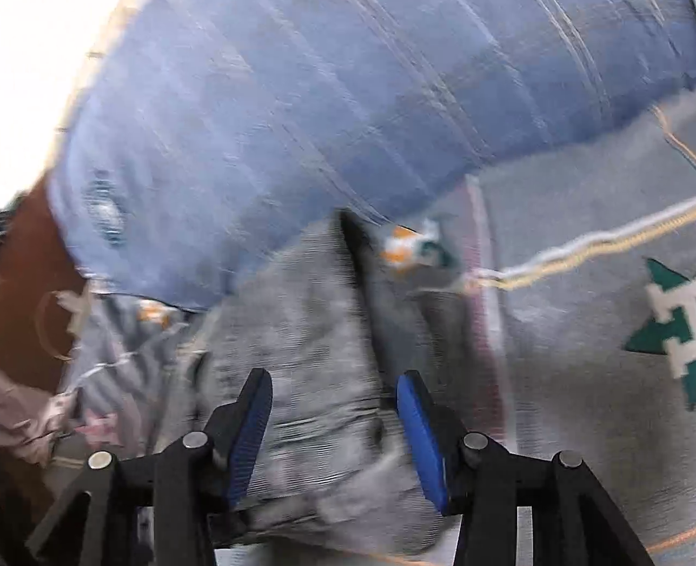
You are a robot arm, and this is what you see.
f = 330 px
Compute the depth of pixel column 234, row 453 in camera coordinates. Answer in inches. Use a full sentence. Looking through the camera, pixel column 234, row 453 is about 2.8in away.
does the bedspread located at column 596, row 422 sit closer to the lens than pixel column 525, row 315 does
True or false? true
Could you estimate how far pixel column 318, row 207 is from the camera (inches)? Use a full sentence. The range from the camera to pixel column 318, row 207 is 15.7in.
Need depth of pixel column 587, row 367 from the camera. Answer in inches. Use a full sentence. In camera coordinates, pixel column 587, row 367 has a depth of 6.2in.
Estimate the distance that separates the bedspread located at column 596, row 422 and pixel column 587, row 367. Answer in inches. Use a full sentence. As the crow flies, the bedspread located at column 596, row 422 to pixel column 587, row 367 is 1.4in.
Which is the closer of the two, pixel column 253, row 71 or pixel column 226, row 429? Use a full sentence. Depth-wise, of pixel column 253, row 71 and pixel column 226, row 429, the nearer is pixel column 226, row 429.
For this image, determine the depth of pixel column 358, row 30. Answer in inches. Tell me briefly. The depth of pixel column 358, row 30 is 10.3in.
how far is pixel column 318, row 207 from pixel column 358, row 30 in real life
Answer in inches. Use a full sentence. Pixel column 318, row 207 lies at a distance from pixel column 358, row 30 of about 8.5in.
